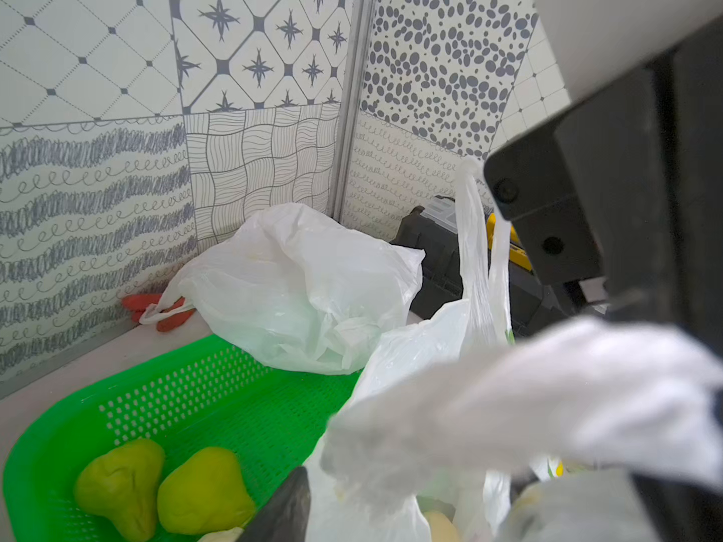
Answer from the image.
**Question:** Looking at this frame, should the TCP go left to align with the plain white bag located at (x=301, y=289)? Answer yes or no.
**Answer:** yes

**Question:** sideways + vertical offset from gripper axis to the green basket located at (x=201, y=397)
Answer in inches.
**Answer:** left 10.1 and down 8.2

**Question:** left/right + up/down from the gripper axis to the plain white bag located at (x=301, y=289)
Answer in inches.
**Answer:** left 5.9 and down 4.7

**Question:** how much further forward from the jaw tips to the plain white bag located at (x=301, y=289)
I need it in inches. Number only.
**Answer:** 14.0

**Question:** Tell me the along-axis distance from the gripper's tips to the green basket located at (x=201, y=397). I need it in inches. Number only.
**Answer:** 10.0

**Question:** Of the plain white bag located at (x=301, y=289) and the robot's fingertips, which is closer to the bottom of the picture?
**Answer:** the robot's fingertips

